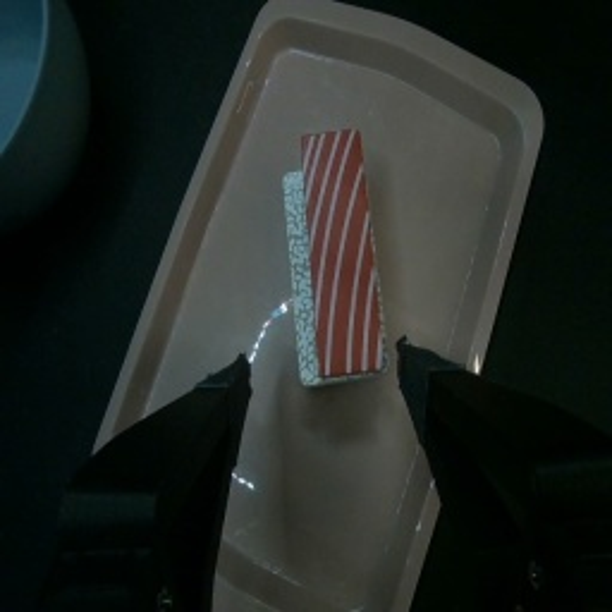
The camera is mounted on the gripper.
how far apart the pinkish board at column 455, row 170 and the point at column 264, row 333 Just about 11.6 cm.
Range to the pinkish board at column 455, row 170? It's 19.1 cm away.
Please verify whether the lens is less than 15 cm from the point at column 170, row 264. no
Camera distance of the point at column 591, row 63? The camera is 19.5 cm from the point at column 591, row 63.
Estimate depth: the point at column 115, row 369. The camera is 19.1 cm from the point at column 115, row 369.
